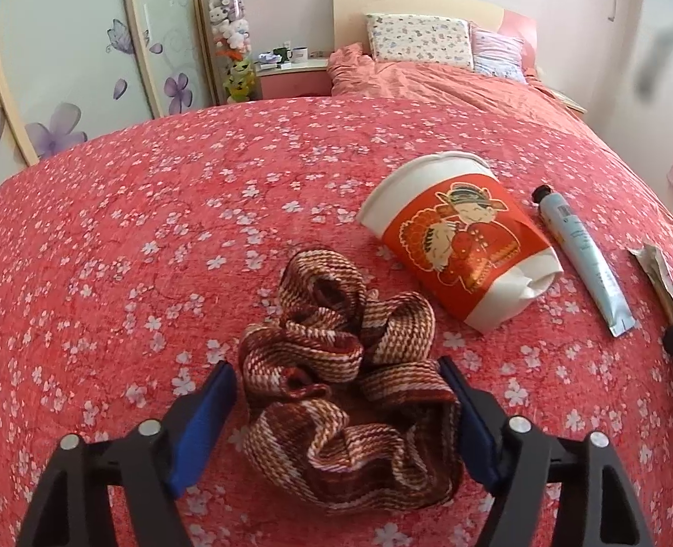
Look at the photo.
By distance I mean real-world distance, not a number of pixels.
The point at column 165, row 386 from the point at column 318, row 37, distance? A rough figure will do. 86 inches
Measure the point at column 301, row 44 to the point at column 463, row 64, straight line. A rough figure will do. 41 inches
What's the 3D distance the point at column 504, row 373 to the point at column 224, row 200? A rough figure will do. 8 inches
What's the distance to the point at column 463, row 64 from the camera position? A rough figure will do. 57 inches
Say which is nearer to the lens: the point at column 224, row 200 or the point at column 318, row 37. The point at column 224, row 200
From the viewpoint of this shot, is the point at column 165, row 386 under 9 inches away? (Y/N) Y
